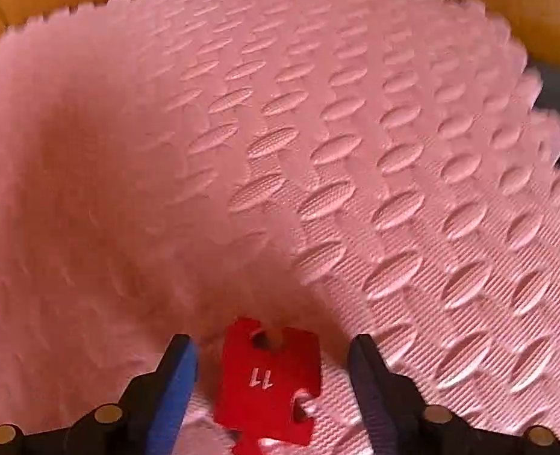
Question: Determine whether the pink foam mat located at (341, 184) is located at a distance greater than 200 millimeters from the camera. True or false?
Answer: False

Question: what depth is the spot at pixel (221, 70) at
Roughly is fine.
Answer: 218 millimeters

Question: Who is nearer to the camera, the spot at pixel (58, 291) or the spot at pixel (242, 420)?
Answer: The spot at pixel (242, 420)

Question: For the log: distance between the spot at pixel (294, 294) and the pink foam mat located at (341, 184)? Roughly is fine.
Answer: 56 millimeters

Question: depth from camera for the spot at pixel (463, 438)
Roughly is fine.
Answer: 64 millimeters

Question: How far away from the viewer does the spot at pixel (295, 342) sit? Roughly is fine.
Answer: 114 millimeters

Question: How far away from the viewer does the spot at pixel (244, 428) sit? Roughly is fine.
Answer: 100 millimeters

